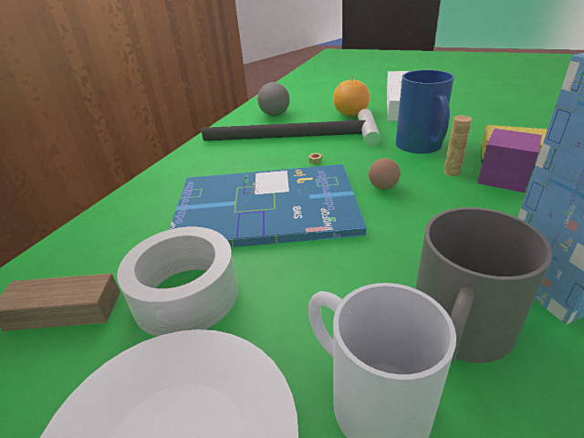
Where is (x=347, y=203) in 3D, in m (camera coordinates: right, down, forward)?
(0.071, -0.020, 0.490)

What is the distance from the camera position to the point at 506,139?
50.6 cm

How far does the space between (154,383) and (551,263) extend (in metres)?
0.35

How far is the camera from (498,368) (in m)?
0.30

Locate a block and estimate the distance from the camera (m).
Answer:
(57, 302), 0.354 m

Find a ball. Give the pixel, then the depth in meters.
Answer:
(384, 173), 0.505 meters

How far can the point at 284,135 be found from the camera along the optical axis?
0.69 metres

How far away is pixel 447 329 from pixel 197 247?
0.856ft

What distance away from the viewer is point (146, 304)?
325 mm

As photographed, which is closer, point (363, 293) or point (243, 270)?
point (363, 293)

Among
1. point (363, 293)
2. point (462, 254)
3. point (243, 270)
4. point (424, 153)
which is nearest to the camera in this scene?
point (363, 293)

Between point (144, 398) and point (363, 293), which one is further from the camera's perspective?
point (144, 398)

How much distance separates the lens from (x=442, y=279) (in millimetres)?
283

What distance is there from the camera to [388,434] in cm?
23.7

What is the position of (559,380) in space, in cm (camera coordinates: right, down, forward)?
(20.5, 12.4, 29.2)

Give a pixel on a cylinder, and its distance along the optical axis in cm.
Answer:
[457,145], 52.4 cm

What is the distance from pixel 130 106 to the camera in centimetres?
100.2

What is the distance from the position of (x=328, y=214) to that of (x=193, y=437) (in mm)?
281

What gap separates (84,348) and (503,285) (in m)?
0.35

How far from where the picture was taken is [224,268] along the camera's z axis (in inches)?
13.73

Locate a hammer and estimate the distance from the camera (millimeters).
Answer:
(298, 130), 683 millimeters
